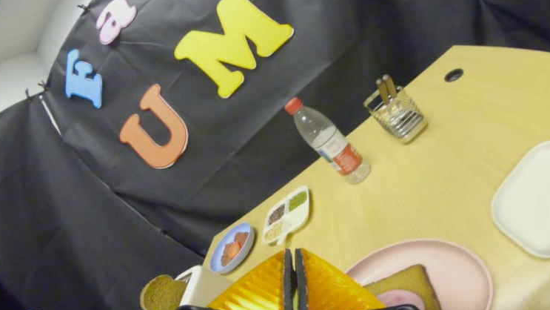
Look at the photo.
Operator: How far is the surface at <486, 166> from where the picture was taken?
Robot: 23.6 centimeters, roughly.
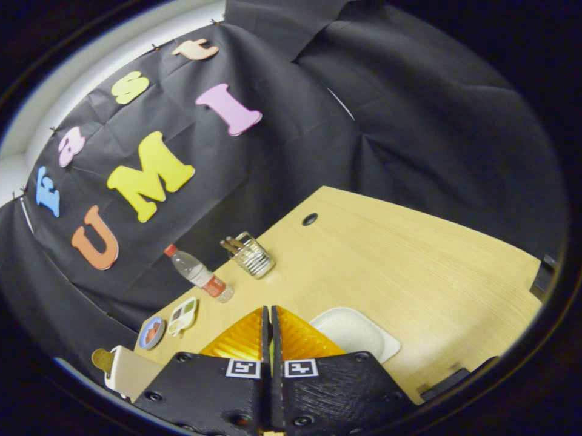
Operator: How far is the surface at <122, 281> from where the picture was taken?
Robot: 64.4 centimeters, roughly.
